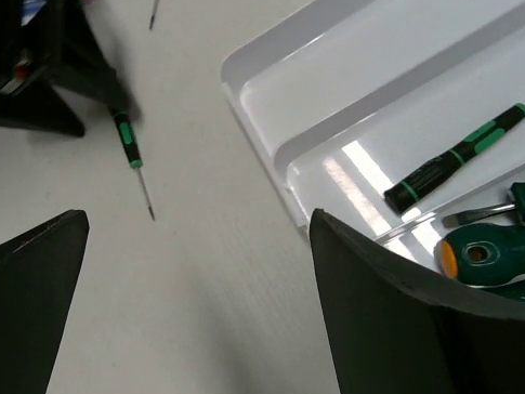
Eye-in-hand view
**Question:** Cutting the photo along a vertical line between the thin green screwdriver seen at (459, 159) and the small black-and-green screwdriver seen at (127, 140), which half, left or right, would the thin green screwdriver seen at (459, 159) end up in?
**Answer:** Right

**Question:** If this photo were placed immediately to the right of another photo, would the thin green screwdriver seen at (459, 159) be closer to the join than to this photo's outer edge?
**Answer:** No

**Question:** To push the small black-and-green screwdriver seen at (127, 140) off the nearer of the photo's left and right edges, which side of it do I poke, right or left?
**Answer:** Right

